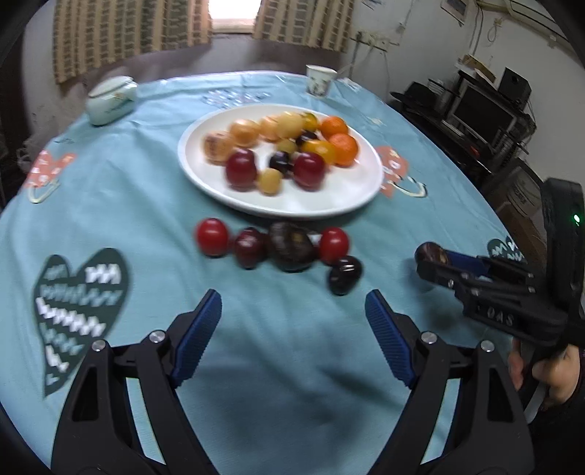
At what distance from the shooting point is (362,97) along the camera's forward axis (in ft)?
1.797

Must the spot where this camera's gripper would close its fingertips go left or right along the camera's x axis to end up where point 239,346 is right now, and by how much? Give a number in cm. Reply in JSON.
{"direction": "left", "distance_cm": 3.8}

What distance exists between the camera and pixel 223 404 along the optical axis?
0.372ft

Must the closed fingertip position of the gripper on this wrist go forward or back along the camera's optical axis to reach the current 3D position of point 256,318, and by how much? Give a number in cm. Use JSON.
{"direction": "forward", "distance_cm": 2.8}

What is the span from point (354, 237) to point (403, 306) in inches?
3.41

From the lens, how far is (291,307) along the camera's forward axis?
0.170 m

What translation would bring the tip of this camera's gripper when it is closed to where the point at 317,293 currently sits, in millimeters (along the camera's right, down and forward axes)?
(21, 16, 51)

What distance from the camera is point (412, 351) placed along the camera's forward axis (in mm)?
68

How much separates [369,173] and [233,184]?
171 millimetres

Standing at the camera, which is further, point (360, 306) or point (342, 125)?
point (342, 125)

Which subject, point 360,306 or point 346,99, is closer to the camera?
point 360,306

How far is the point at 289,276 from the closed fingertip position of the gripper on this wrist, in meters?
0.057

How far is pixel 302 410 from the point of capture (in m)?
0.119

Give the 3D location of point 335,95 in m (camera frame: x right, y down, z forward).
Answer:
(0.119, -0.381, 0.537)

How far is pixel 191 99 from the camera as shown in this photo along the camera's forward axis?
40.4 centimetres

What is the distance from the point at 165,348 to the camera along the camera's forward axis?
0.219 ft

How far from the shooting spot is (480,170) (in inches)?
31.56

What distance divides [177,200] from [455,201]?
1.347 feet

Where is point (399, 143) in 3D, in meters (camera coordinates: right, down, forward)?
(0.213, -0.176, 0.384)

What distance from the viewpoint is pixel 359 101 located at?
20.65 inches

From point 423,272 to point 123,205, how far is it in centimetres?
31.5

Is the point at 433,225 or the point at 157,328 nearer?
the point at 157,328

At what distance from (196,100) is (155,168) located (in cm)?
26.4

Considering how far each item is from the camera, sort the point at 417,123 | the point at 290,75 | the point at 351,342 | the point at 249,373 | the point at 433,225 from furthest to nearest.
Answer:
the point at 417,123 → the point at 290,75 → the point at 433,225 → the point at 351,342 → the point at 249,373

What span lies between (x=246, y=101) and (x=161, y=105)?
0.645 ft

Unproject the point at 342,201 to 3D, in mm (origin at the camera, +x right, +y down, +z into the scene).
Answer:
(56, -34, 246)

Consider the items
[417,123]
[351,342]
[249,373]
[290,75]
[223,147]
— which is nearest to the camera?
[249,373]
